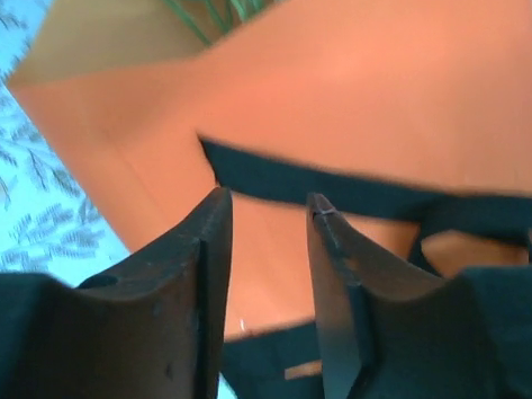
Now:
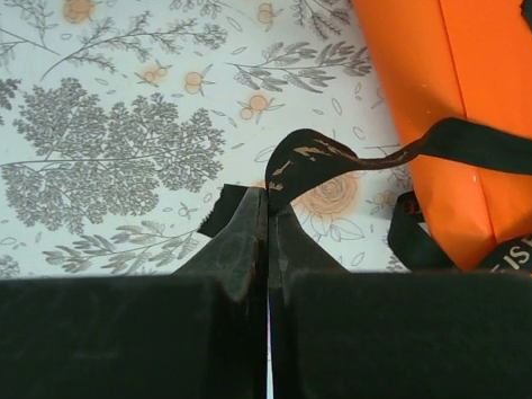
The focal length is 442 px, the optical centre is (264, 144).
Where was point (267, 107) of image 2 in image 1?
hidden
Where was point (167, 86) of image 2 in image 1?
out of view
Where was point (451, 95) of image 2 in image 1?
hidden
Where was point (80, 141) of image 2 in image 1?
out of view
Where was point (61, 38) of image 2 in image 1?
out of view
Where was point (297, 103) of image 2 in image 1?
[72, 272]
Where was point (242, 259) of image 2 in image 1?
on the gripper
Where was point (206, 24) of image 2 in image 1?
out of view
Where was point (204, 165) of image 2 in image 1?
out of view
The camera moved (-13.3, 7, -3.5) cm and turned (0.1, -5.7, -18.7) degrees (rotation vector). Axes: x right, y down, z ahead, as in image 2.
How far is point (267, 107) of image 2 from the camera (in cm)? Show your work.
Same point in image 1: hidden, so can't triangulate
Depth: about 31.3 cm
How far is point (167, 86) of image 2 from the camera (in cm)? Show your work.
Same point in image 1: out of view, so can't triangulate
Depth: about 30.9 cm
